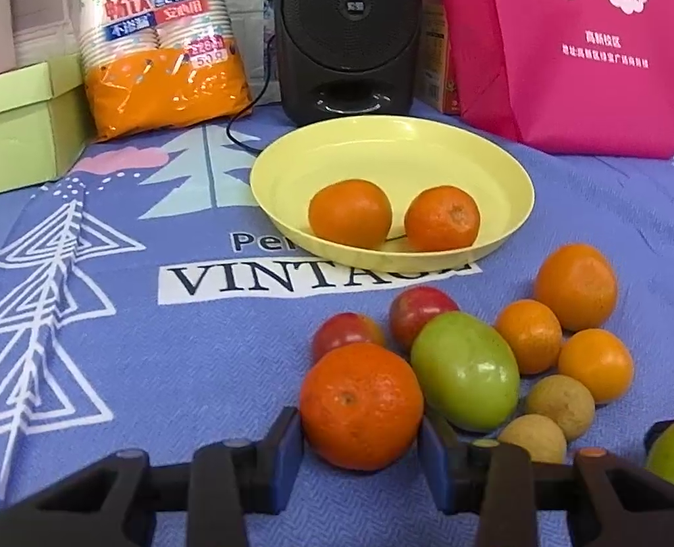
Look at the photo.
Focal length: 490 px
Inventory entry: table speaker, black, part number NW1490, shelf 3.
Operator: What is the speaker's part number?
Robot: NW1490
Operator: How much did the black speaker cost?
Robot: Can't tell from the photo.
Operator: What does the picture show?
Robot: A black gripper holds an orange fruit over a blue patterned cloth, with other fruit, a yellow plate, a black speaker and bags around it.
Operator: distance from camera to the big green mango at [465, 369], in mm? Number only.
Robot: 168
